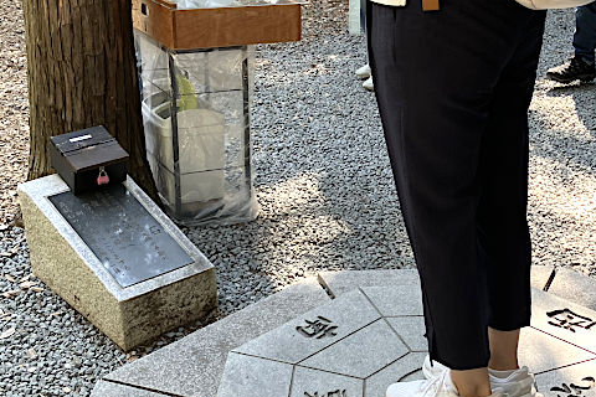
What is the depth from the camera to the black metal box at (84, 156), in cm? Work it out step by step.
Edge pixels: (53, 170), (127, 152)
Real span across the view ≈ 25.5 cm
Span in pixels = √((127 − 53)² + (170 − 152)²) = 76 px
Focal length ≈ 970 px
Distance from the camera = focal length × real span / span in pixels = 970 × 25.5 / 76 = 325.5 cm
